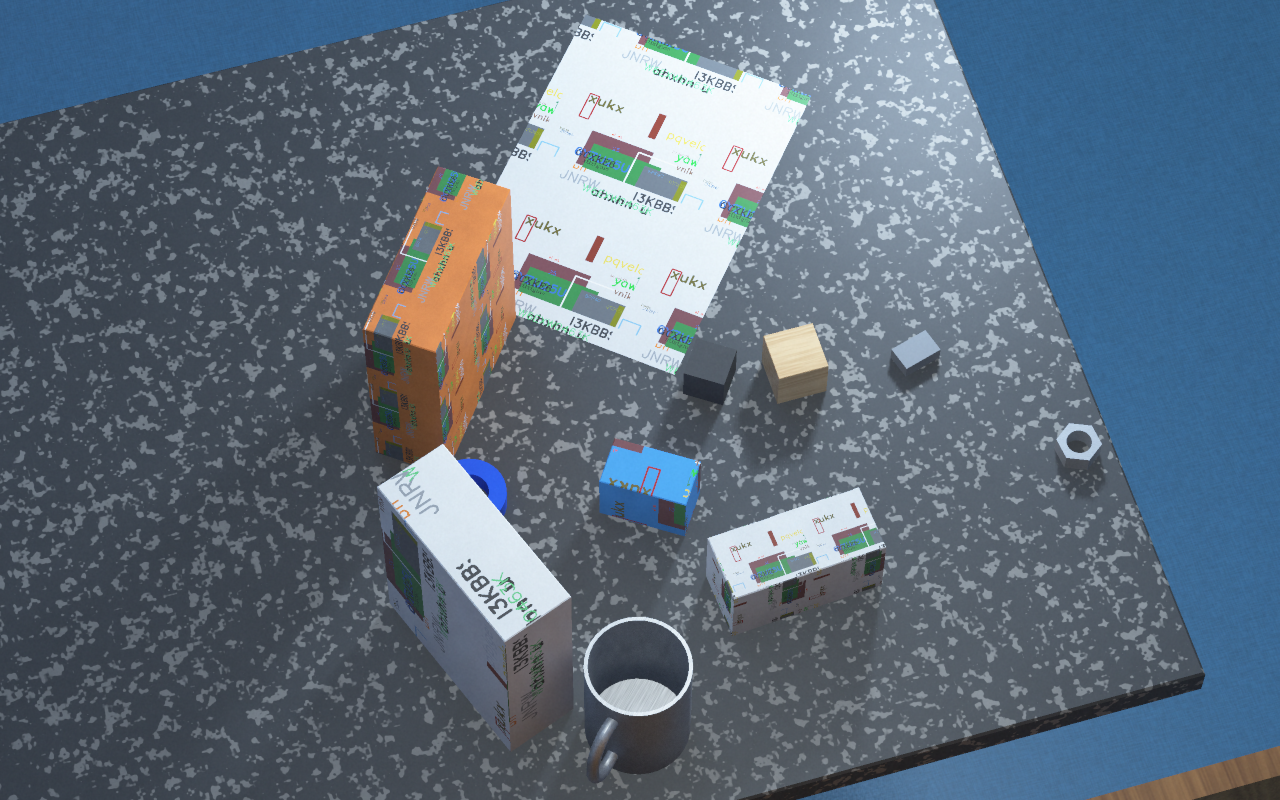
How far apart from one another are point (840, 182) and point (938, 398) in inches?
8.69

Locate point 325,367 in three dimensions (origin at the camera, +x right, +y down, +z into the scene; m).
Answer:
(-0.258, -0.027, 3.343)

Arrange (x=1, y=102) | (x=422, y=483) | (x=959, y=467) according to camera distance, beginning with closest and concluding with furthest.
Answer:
(x=422, y=483)
(x=959, y=467)
(x=1, y=102)

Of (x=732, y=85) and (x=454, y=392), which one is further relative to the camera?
(x=732, y=85)

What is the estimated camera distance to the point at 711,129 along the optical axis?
3.456 m

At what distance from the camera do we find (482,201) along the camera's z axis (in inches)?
125.32

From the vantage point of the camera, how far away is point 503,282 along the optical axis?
10.743 ft

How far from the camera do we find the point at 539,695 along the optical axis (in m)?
3.127

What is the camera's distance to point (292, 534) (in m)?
3.269

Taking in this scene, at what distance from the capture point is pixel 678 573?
3.254m

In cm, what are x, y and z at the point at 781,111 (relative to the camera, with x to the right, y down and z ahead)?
(12.0, -24.6, 346.5)

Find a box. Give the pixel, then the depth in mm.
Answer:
[477,597], 3019 mm

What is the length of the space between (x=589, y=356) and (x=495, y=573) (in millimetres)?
366

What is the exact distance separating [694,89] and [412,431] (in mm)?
434

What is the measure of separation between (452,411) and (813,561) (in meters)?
0.313

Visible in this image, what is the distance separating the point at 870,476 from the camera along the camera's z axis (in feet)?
10.816

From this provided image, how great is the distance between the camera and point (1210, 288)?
4.438 metres

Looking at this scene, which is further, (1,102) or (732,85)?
(1,102)
